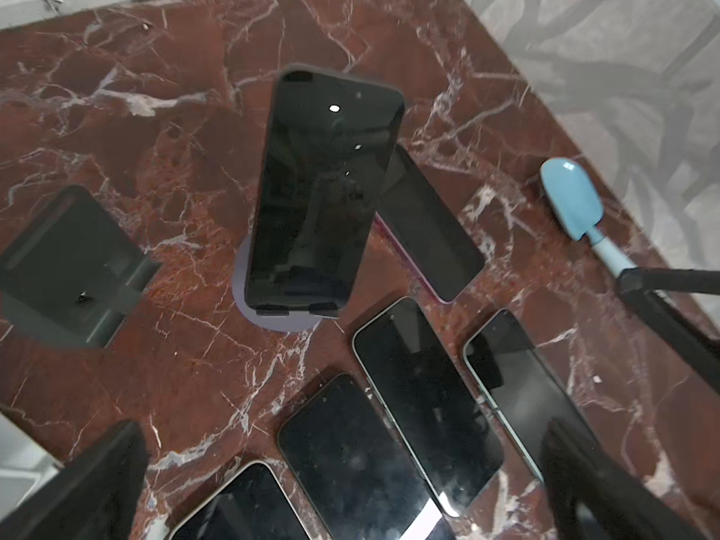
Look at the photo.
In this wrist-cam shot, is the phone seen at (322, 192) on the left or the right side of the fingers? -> left
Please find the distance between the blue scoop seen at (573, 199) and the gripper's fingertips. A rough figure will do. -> 44 centimeters
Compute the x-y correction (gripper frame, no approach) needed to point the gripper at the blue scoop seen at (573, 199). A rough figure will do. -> right by 26 centimeters / down by 10 centimeters
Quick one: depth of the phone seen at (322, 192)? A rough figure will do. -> 23 centimeters
